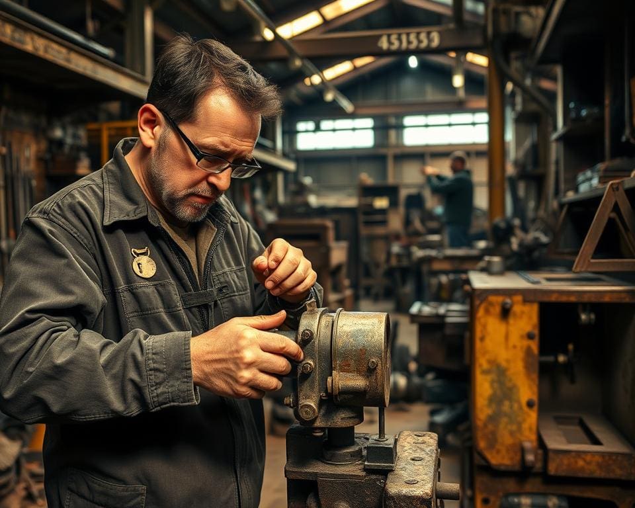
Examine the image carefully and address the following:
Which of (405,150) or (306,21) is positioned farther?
(405,150)

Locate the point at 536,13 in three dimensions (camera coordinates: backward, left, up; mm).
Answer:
(-4742, -1671, 1838)

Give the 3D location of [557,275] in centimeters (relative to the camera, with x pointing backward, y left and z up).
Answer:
(-249, -97, -9)

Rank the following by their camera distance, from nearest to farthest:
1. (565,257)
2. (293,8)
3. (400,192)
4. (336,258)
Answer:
1. (565,257)
2. (336,258)
3. (293,8)
4. (400,192)

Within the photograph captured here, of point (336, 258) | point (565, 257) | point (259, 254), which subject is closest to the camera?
point (259, 254)

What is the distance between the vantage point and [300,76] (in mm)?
11508

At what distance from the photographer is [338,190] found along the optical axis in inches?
561

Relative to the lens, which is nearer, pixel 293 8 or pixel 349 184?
pixel 293 8

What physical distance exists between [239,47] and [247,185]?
91.9 inches

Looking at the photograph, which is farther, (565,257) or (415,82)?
(415,82)

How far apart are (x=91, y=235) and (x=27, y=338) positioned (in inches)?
9.6

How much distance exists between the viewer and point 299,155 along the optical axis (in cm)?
1440

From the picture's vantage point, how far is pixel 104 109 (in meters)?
6.31

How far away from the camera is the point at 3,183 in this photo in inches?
157

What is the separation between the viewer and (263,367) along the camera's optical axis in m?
1.03

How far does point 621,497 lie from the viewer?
1.89 metres

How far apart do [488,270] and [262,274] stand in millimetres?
1592

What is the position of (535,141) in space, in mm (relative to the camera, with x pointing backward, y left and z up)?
(-6621, -2326, 1196)

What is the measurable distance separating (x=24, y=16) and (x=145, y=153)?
2204 millimetres

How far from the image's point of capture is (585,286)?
1927 mm

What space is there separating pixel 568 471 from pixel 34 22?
3111mm

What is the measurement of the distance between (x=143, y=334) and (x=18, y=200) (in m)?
3.45

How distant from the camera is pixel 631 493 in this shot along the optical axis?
188cm
